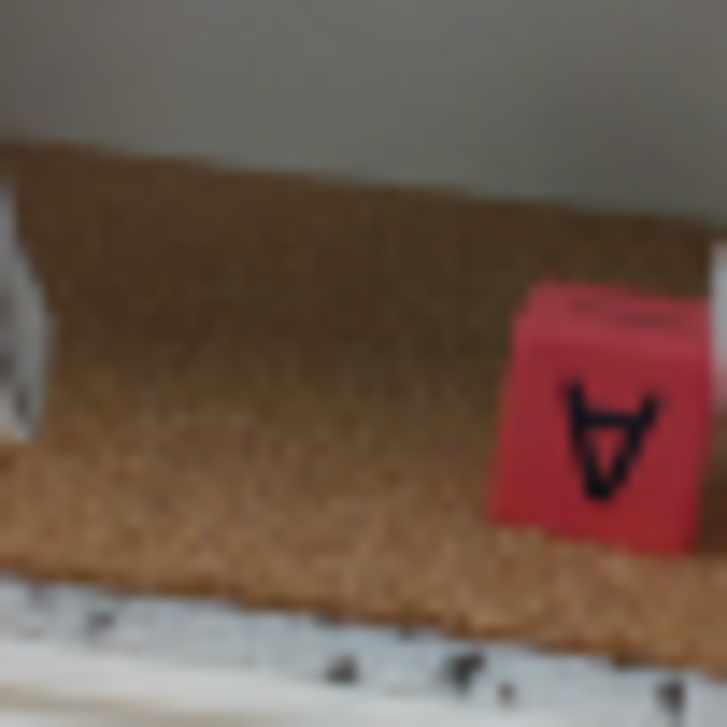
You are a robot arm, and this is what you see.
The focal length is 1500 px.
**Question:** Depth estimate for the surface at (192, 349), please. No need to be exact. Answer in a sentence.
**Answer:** The distance between the lens and the surface at (192, 349) is 34 centimetres.

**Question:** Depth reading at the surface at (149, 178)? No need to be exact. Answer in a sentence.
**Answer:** The surface at (149, 178) lies at roughly 50 centimetres from the camera.

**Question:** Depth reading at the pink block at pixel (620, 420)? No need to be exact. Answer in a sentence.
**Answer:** The distance between the lens and the pink block at pixel (620, 420) is 25 centimetres.

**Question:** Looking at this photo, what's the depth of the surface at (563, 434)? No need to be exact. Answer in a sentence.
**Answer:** From the look of it, the surface at (563, 434) is 25 centimetres from the camera.

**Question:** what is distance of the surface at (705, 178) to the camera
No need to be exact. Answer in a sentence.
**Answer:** From the look of it, the surface at (705, 178) is 53 centimetres from the camera.

